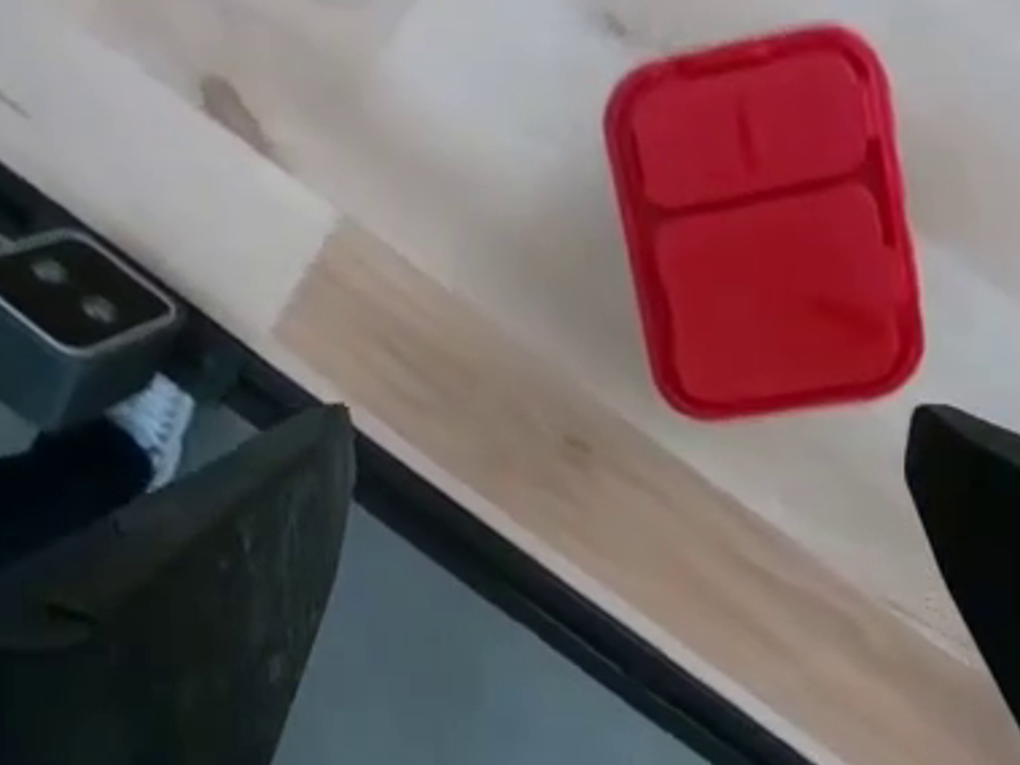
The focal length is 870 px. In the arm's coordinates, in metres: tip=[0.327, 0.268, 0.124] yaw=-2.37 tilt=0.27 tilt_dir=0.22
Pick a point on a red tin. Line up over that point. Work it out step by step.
Red tin: at (760, 222)
Where the gripper would land: (678, 339)
Offset right in the image ≈ 0.013 m
Offset up in the image ≈ 0.021 m
Image right, in the arm's axes = (cos(yaw), sin(yaw)) = (cos(-2.37), sin(-2.37)) = (-0.717, -0.697)
Image up, in the arm's axes = (-sin(yaw), cos(yaw)) = (0.697, -0.717)
Move = offset right · image right + offset up · image up = 0.013 · (-0.717, -0.697) + 0.021 · (0.697, -0.717) = (0.005, -0.024) m
Target = tip + move = (0.327, 0.268) + (0.005, -0.024) = (0.332, 0.244) m
Length of the move = √(0.005² + (-0.024)²) = 0.025 m
Already lined up (within 0.02 m)? 0.025 ≥ 0.02, so no
